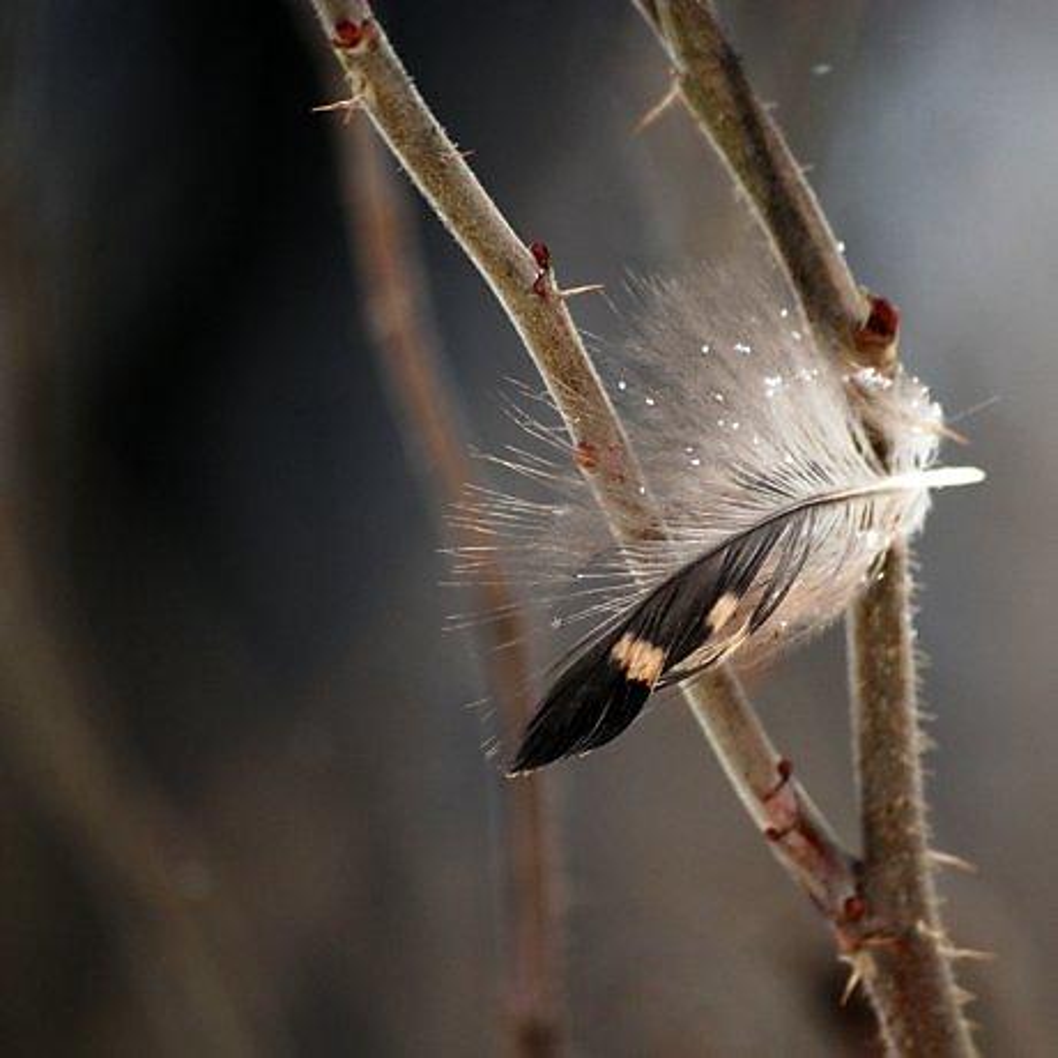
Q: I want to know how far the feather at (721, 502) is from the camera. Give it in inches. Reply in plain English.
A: Maybe 7.7 inches.
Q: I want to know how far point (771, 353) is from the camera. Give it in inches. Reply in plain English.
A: Maybe 7.9 inches.
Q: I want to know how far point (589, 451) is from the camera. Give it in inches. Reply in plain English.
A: Maybe 7.4 inches.
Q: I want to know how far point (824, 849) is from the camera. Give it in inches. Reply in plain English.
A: Maybe 8.2 inches.
